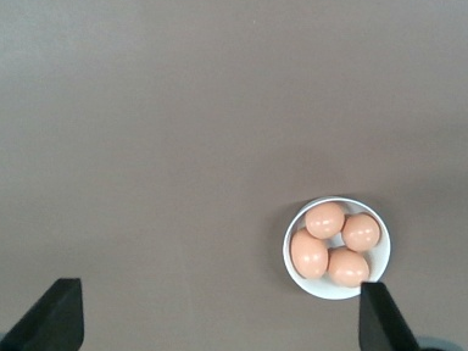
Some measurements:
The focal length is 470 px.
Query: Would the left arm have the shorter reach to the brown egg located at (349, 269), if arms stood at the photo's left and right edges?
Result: no
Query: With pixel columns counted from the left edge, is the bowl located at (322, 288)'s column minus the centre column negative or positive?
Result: positive
